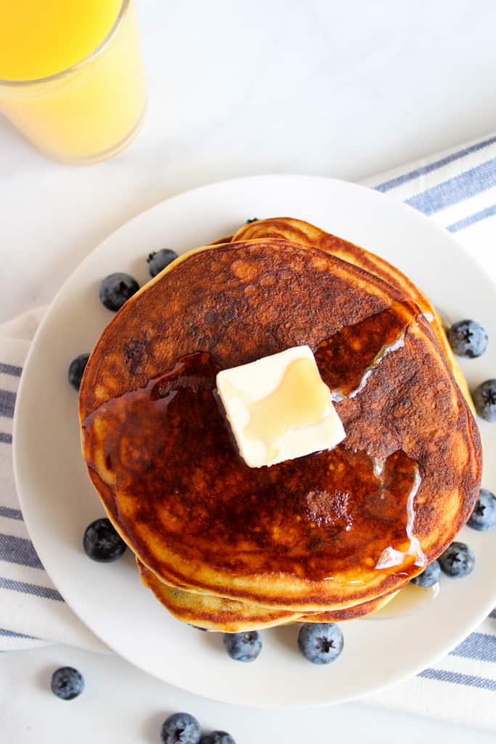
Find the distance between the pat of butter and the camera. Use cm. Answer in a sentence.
It's roughly 33.8 cm from the lens.
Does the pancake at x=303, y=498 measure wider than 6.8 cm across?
yep
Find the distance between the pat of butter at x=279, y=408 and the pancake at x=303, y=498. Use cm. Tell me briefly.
approx 3.4 cm
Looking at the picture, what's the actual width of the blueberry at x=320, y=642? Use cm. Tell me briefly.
1.6 cm, roughly.
